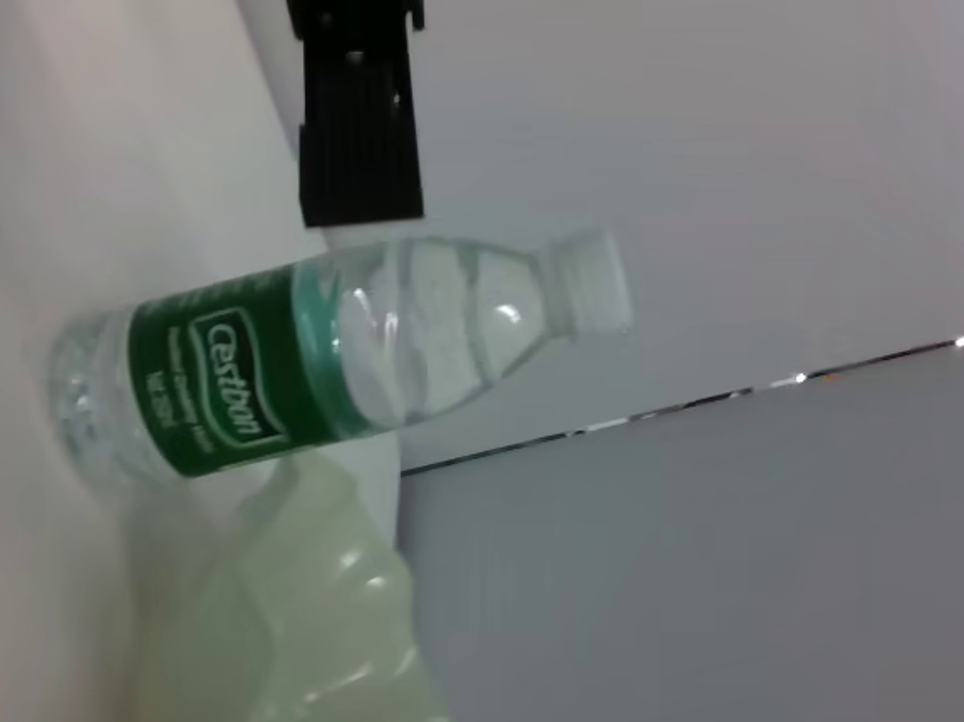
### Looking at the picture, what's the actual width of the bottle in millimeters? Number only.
56

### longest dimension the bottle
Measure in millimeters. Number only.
175

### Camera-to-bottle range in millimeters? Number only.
297

